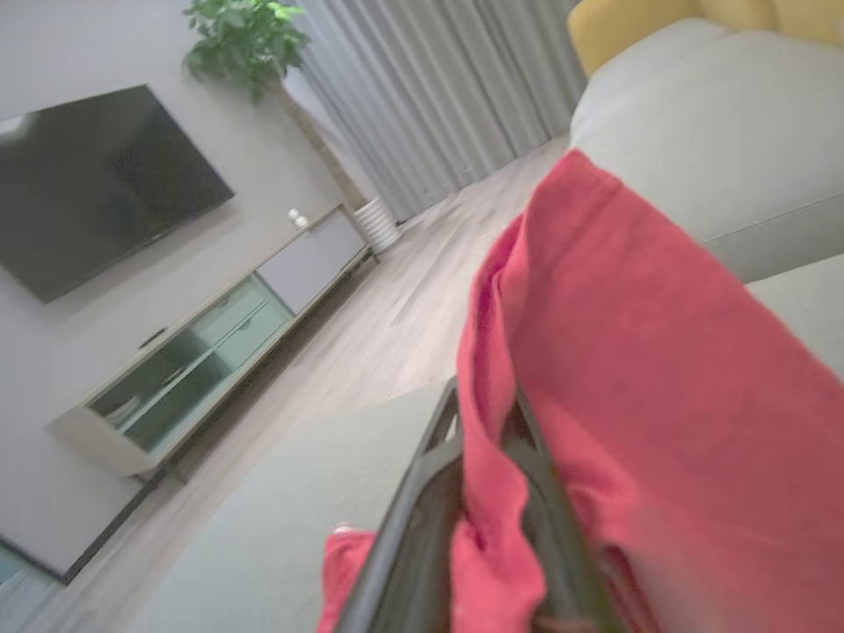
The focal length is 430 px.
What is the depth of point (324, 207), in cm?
334.7
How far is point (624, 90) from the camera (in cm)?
125.1
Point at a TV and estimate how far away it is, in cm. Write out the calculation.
Pixel: (65, 185)
Opposite edges: (31, 112), (116, 262)
Size in the image = √((116 − 31)² + (262 − 112)²) = 172 px
True size ≈ 75.2 cm
Distance from the camera = focal length × true size / size in the image = 430 × 75.2 / 172 = 188.0 cm
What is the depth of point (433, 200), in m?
4.020
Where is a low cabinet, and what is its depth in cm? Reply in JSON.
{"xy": [205, 369], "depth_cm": 200.7}
